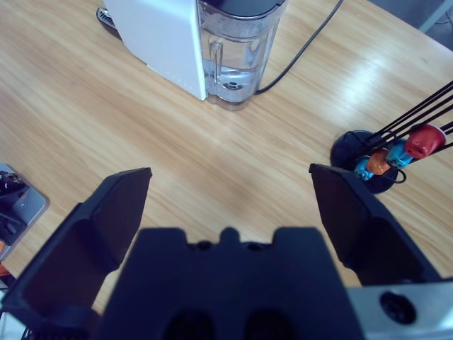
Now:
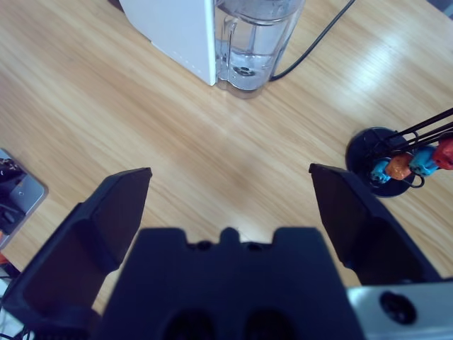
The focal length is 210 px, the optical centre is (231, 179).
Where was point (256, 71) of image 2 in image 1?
[243, 84]
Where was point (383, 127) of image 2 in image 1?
[363, 130]
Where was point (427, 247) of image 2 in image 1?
[418, 241]
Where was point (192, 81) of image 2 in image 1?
[185, 97]
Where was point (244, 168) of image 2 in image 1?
[236, 173]
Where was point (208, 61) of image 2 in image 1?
[198, 78]
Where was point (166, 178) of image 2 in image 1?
[162, 185]
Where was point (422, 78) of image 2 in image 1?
[396, 85]
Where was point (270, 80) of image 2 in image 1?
[255, 93]
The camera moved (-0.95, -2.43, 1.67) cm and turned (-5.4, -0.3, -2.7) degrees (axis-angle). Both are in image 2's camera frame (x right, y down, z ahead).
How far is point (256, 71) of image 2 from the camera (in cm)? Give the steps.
In image 1: (243, 84)
Lens distortion: small
Corrected for the turn = (243, 84) rotated by (5.4, 0.3, 2.7) degrees = (250, 60)
Disparity in y = 60 - 71 = -11 px
Pixels from centre = 60 - 179 = -119 px
Depth = (focal length * move down - pixels from centre * move ahead) / disparity = (210 * (-2.43) - (-119) * 1.67) / (-11) = (-510.3 - (-198.73)) / (-11) = -311.57 / (-11) = 28.3 cm
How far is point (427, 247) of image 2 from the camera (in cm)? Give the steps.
In image 1: (418, 241)
Lens distortion: too large to triangulate
Depth by eye ≈ 31.4 cm
